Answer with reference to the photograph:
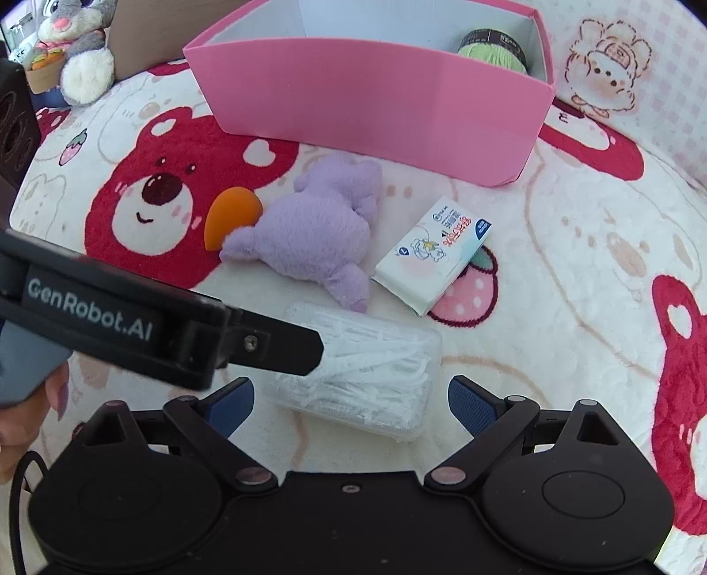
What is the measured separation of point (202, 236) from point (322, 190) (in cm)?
10.9

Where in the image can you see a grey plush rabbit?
(80, 53)

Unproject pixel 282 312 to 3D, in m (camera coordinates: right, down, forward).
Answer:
(-0.045, 0.004, 0.211)

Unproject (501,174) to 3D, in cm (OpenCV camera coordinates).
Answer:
(11.5, -10.0, 21.7)

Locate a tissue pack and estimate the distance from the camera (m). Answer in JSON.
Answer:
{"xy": [435, 254], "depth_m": 0.200}

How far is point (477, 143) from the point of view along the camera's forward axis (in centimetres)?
20.0

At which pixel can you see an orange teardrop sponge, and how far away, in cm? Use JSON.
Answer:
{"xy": [230, 221], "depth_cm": 21.9}

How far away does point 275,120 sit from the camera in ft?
0.83

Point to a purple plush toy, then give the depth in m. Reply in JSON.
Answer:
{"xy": [318, 235], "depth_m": 0.196}

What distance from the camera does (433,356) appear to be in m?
0.17

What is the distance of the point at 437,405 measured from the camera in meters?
0.18

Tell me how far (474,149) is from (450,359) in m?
0.15

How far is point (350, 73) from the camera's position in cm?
18.2

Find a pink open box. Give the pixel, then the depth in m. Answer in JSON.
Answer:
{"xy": [376, 102], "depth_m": 0.201}

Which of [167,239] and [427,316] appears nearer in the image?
[427,316]

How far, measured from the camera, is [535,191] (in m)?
0.23

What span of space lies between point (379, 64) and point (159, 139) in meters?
0.28

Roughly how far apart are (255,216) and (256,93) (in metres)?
0.11

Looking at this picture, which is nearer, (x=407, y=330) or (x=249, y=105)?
(x=407, y=330)

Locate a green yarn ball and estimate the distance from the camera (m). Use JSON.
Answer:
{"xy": [491, 55], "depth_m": 0.202}

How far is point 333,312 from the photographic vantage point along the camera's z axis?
18.6 cm

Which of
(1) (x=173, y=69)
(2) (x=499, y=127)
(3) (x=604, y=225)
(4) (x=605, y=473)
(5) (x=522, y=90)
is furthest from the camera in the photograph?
(1) (x=173, y=69)

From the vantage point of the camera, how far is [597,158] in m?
0.24
